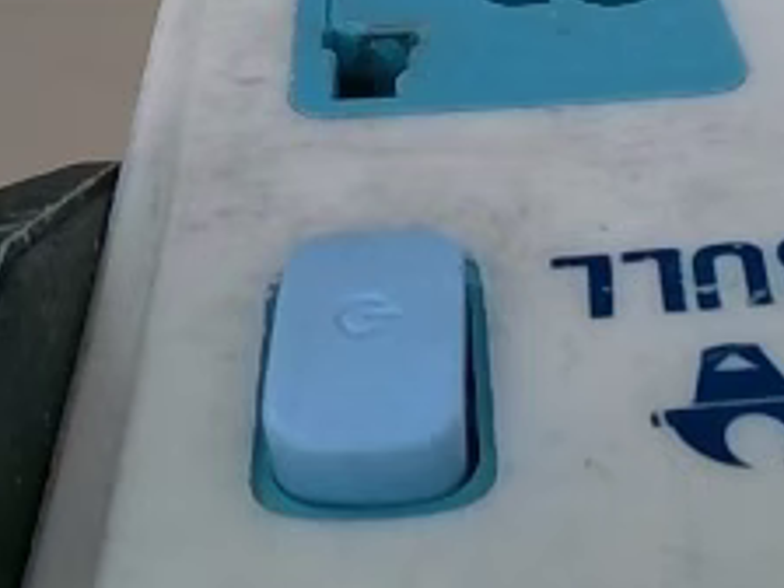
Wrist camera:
To guard the light-blue switch against a sideways collision with the white power strip, on which side of the light-blue switch should a bumper go, left or right?
right
If I flick the white power strip sideways toward whichever left-or-right border of the image is closest, does it go left or right?
right
